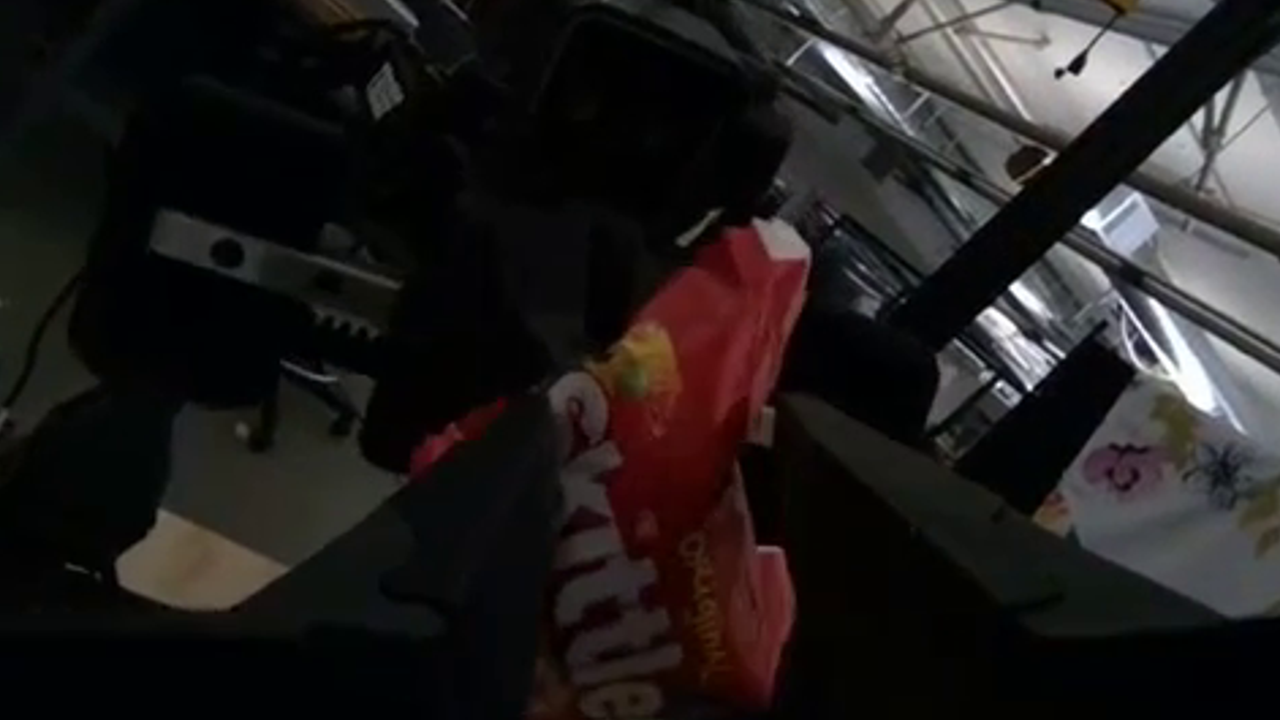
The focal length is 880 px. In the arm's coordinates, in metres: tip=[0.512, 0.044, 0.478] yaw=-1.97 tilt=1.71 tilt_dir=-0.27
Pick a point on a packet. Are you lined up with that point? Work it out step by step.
Packet: pixel (650, 523)
Spot straight below the gripper: (671, 439)
Gap right in the picture: about 0.003 m
Gap up in the picture: about -0.009 m
Picture right, in the arm's axes = (cos(yaw), sin(yaw)) = (cos(-1.97), sin(-1.97)) = (-0.389, -0.921)
Picture up, in the arm's axes = (-sin(yaw), cos(yaw)) = (0.921, -0.389)
Move = gap right * picture right + gap up * picture up = 0.003 * (-0.389, -0.921) + (-0.009) * (0.921, -0.389) = (-0.009, 0.001) m
Target = tip + move = (0.512, 0.044) + (-0.009, 0.001) = (0.503, 0.045) m
Distance to move = sqrt((-0.009)^2 + 0.001^2) = 0.009 m
Lined up (within 0.02 m)? 0.009 < 0.02, so yes
